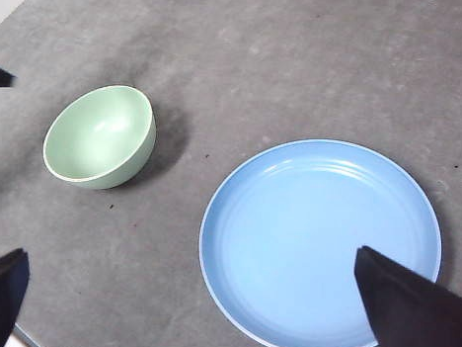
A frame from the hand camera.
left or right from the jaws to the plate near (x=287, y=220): Right
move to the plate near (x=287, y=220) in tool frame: Right by 90 mm, down by 137 mm and forward by 264 mm
